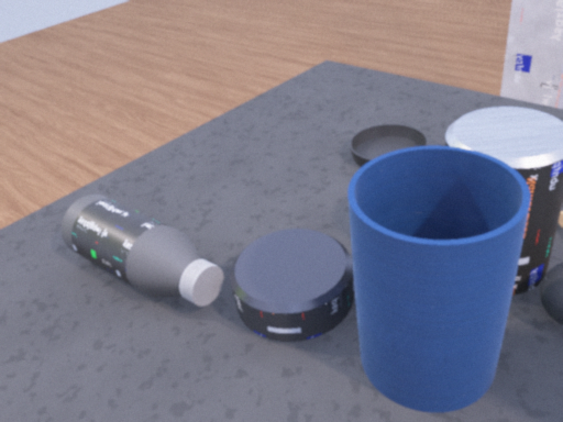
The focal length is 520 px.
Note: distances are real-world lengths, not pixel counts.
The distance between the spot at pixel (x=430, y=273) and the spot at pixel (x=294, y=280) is 129 millimeters.
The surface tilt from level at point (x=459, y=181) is 90°.
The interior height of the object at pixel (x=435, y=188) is 122 millimeters.
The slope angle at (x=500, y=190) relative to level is 90°.
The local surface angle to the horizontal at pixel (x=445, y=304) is 89°.
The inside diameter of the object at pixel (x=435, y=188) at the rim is 78 millimeters.
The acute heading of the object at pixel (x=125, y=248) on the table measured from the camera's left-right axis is 39°.
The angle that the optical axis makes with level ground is 35°.
